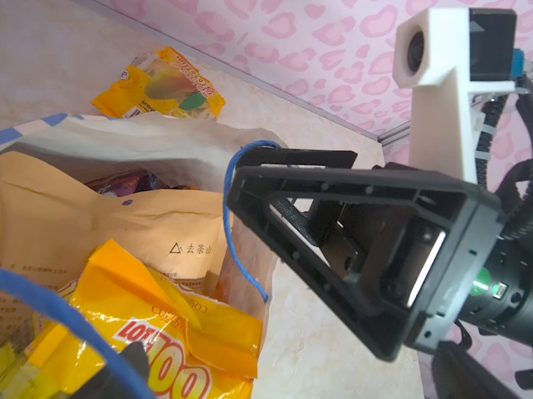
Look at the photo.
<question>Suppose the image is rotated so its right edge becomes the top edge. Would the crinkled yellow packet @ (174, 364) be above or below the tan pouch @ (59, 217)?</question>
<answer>above</answer>
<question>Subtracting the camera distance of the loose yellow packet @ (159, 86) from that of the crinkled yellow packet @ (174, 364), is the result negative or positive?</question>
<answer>negative</answer>
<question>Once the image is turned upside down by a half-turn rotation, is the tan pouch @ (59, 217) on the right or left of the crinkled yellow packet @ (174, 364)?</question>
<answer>right</answer>
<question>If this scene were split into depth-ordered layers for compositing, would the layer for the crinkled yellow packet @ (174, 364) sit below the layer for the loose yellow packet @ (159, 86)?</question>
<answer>no</answer>
